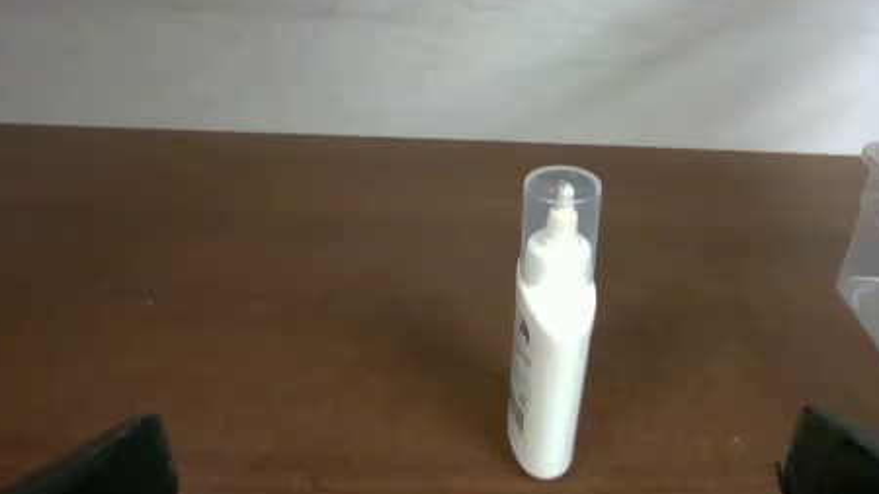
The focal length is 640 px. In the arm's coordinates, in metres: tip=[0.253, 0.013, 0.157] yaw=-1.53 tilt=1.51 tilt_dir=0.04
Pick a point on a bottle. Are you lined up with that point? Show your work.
Bottle: pixel (555, 289)
Going straight down, the gripper lands: below the image
Gap right in the image ≈ 0.029 m
Gap up in the image ≈ 0.134 m
Image right, in the arm's axes = (cos(yaw), sin(yaw)) = (cos(-1.53), sin(-1.53)) = (0.041, -0.999)
Image up, in the arm's axes = (-sin(yaw), cos(yaw)) = (0.999, 0.041)
Move = gap right × image right + gap up × image up = 0.029 × (0.041, -0.999) + 0.134 × (0.999, 0.041) = (0.135, -0.023) m
Target = tip + move = (0.253, 0.013) + (0.135, -0.023) = (0.388, -0.010) m
Distance to move = √(0.135² + (-0.023)²) = 0.137 m
Lined up (within 0.02 m)? 0.137 ≥ 0.02, so no
